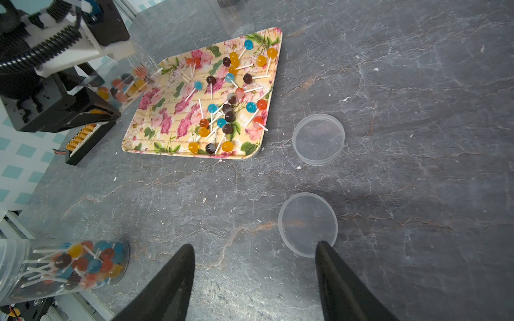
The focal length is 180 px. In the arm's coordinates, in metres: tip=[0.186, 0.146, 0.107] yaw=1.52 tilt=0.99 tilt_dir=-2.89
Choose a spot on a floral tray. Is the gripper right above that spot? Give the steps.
Floral tray: at (156, 133)
Where the gripper would land: (295, 255)
Error right in the picture ≈ -0.240 m
Error up in the picture ≈ 0.188 m
Picture right, in the arm's axes = (cos(yaw), sin(yaw)) = (cos(1.52), sin(1.52)) = (0.051, 0.999)
Picture up, in the arm's axes = (-sin(yaw), cos(yaw)) = (-0.999, 0.051)
Move = error right × picture right + error up × picture up = -0.240 × (0.051, 0.999) + 0.188 × (-0.999, 0.051) = (-0.200, -0.230) m
New position = tip + move = (0.186, 0.146) + (-0.200, -0.230) = (-0.014, -0.084) m
Distance to move = √((-0.200)² + (-0.230)²) = 0.305 m
Lined up (within 0.02 m)? 0.305 ≥ 0.02, so no
